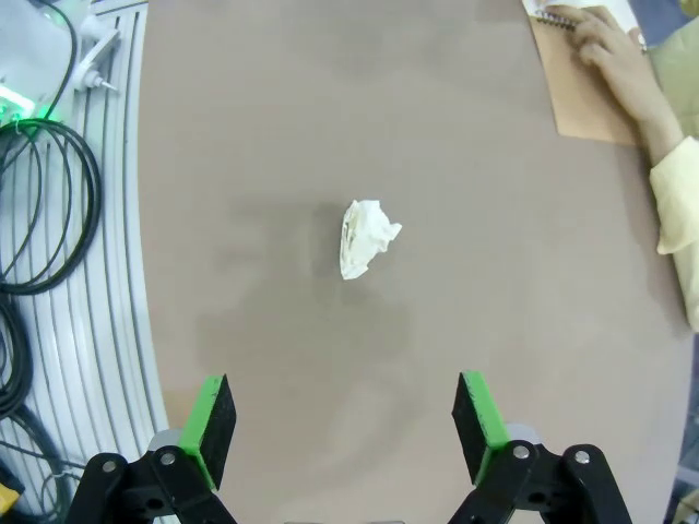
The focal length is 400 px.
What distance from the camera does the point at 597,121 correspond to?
0.34m

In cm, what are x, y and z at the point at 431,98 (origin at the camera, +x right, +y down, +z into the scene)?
(6.9, -14.7, 30.8)

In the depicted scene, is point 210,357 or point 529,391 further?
point 529,391

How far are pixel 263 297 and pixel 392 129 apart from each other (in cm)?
16.6

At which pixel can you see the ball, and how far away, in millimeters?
[366, 238], 281 millimeters

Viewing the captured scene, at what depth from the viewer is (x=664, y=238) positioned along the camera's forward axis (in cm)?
34.3

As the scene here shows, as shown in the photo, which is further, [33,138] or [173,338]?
[33,138]

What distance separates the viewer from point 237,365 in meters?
0.29

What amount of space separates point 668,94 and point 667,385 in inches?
14.48

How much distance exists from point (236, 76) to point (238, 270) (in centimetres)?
15.6

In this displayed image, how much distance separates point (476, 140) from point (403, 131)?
2.59 inches

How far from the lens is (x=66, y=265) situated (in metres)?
0.38

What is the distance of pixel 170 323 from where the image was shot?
0.28 metres

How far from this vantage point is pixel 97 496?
0.07m

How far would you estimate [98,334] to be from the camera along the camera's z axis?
397 millimetres

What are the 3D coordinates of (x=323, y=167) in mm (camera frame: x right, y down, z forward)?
(-20, -80, 295)

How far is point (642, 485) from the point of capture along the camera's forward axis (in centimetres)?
35.9

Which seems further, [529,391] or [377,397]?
[529,391]
